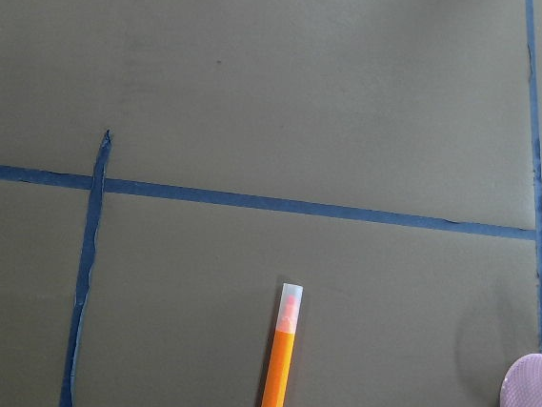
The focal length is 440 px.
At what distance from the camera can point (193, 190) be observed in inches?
13.27

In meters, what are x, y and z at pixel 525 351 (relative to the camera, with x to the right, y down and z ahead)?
(0.231, 0.134, 0.401)

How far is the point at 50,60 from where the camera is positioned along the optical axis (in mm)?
320

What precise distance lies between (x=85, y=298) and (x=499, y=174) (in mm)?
375

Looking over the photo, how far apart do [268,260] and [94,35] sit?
215mm

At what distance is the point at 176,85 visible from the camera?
0.344 metres

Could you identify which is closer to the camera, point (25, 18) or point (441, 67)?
point (25, 18)

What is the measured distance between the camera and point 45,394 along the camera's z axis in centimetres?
29.2

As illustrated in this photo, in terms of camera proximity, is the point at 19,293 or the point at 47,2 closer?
the point at 19,293

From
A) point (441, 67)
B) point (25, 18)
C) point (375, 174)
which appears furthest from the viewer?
point (441, 67)

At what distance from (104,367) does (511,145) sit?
407 millimetres

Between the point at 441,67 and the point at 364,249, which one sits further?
the point at 441,67

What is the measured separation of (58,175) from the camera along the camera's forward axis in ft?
1.023

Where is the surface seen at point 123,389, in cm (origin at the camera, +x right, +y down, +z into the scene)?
(-10.1, 12.7, 30.6)

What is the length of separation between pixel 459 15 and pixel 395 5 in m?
0.072

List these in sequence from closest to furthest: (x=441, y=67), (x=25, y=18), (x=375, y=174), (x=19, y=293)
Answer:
(x=19, y=293) → (x=25, y=18) → (x=375, y=174) → (x=441, y=67)

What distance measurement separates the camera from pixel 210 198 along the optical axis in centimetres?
34.0

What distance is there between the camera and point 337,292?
1.176ft

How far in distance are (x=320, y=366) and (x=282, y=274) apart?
7.7 centimetres

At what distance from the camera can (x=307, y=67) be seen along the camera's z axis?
0.377 m

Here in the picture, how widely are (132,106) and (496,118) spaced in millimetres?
337

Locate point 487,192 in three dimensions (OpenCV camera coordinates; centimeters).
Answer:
(20.2, -1.1, 41.3)

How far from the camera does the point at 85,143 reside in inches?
12.58
